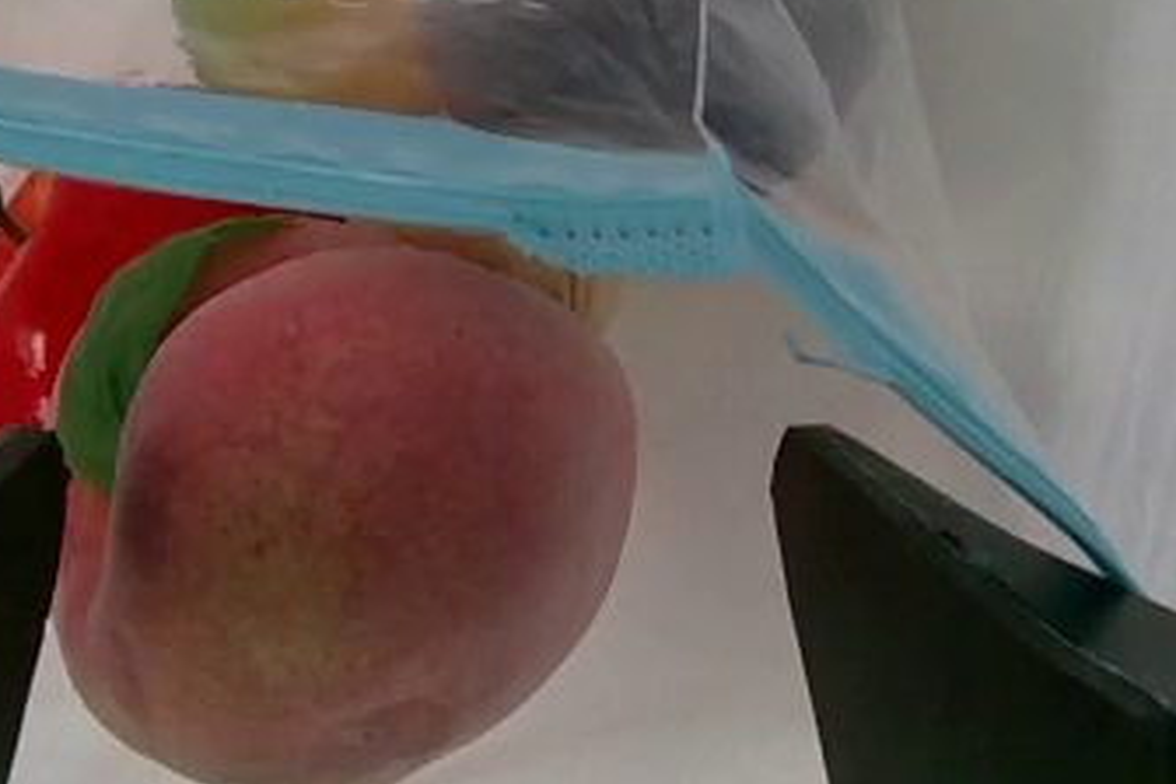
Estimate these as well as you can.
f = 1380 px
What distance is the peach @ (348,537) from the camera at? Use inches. The camera is 5.1 inches from the peach @ (348,537).
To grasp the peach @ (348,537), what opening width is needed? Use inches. The peach @ (348,537): about 2.1 inches.
